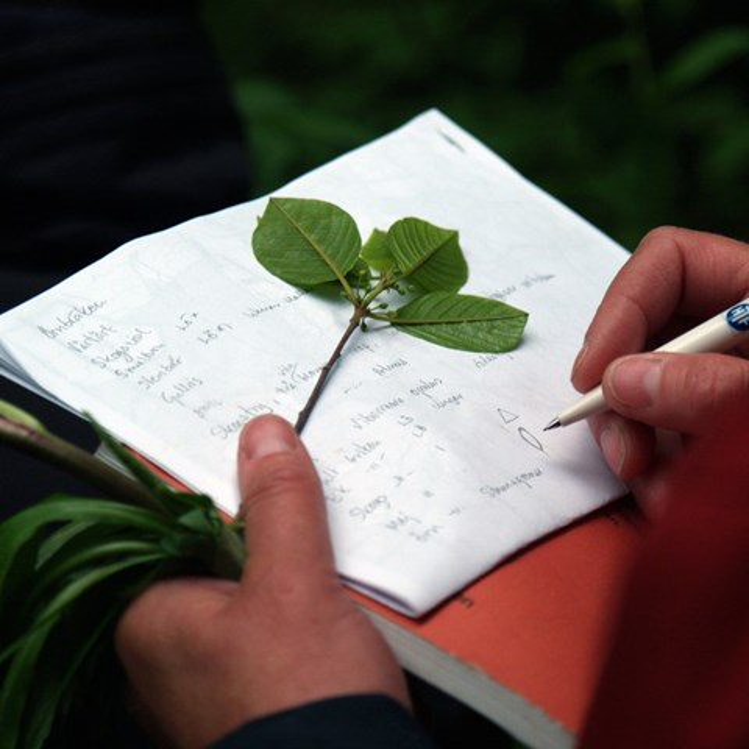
the green leafy sprig seen at (x=381, y=273) width across: 10 centimeters
distance from camera to the plant stem seen at (x=328, y=367): 55 centimeters
true length of the green leaf seen at (x=462, y=322): 5 centimeters
depth of the green leafy sprig seen at (x=381, y=273): 59 centimeters
